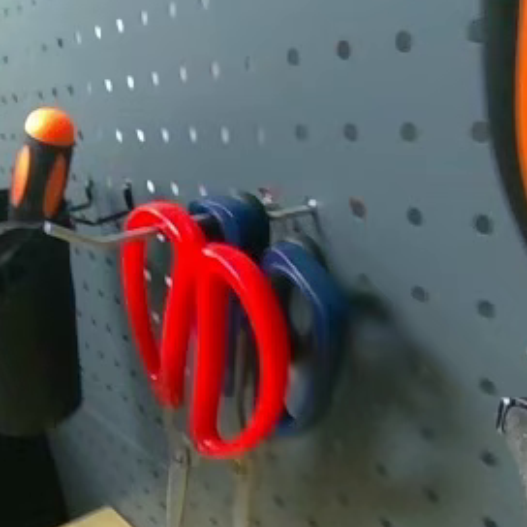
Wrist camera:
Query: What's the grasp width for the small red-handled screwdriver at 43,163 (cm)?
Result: 2.4 centimeters.
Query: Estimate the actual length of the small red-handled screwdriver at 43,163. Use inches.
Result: 2.0 inches.
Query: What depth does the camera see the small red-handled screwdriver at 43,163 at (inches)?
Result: 13.2 inches.
